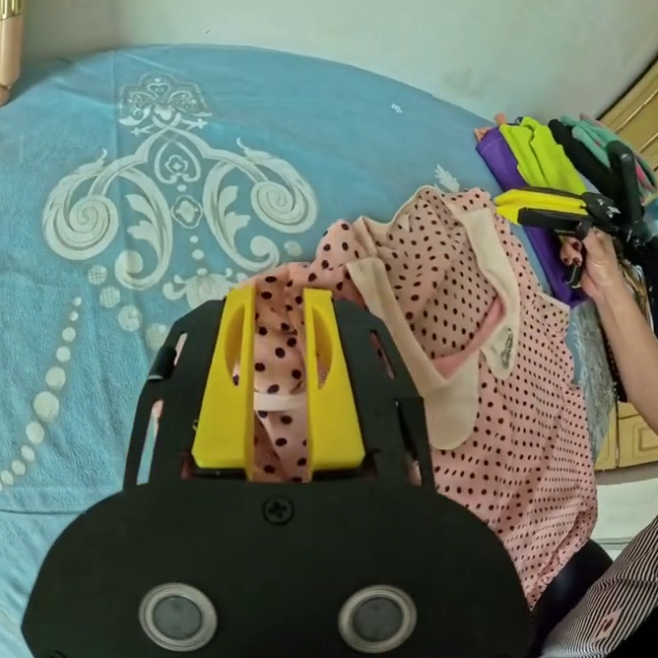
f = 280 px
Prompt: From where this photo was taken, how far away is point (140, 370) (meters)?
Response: 0.149 meters

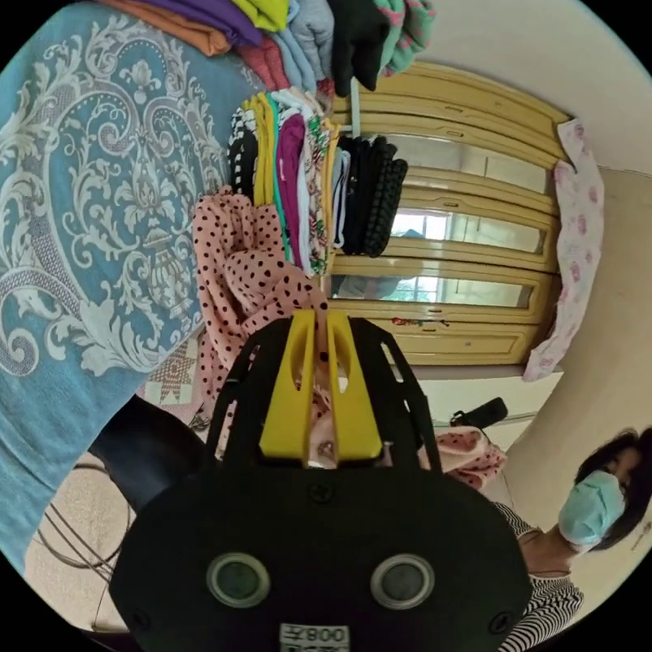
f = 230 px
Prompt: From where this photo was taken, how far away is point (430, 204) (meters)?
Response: 1.049 meters

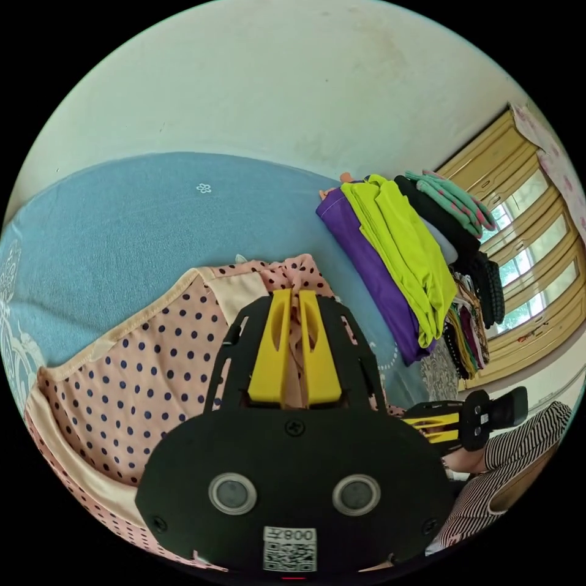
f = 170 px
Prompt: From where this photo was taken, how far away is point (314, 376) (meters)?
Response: 0.067 meters

